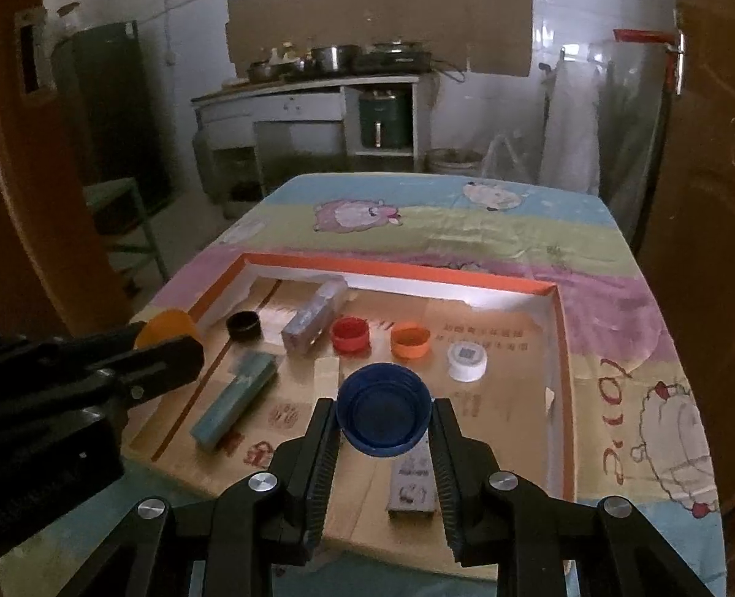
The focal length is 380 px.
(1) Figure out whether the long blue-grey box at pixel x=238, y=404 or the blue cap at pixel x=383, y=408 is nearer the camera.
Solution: blue cap
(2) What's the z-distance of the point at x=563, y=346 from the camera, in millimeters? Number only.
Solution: 236
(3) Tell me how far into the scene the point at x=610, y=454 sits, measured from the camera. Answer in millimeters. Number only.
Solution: 192
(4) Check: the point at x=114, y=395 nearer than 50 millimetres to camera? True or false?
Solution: False
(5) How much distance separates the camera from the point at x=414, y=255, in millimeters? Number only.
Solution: 395
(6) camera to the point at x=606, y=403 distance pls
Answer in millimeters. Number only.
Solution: 224
